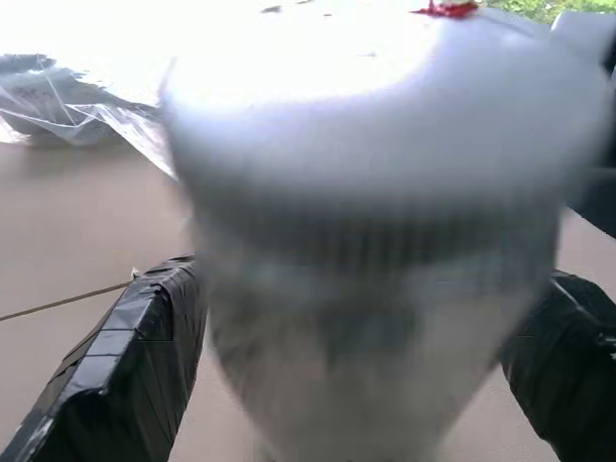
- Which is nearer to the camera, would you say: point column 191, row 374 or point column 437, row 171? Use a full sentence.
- Looking at point column 191, row 374 and point column 437, row 171, what sits nearer the lens is point column 437, row 171.
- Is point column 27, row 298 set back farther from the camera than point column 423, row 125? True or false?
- True.
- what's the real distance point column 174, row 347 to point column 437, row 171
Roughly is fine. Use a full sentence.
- Measured point to point, point column 174, row 347 and point column 437, row 171 are 5 centimetres apart.
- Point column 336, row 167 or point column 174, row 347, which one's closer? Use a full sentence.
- Of point column 174, row 347 and point column 336, row 167, the lower depth value goes to point column 336, row 167.
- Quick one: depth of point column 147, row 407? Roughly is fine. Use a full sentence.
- The camera depth at point column 147, row 407 is 6 centimetres.
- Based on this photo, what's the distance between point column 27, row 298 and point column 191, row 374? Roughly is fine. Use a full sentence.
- Point column 191, row 374 lies at a distance from point column 27, row 298 of about 13 centimetres.
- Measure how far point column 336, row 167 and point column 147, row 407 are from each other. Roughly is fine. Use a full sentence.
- The estimated distance from point column 147, row 407 to point column 336, row 167 is 5 centimetres.
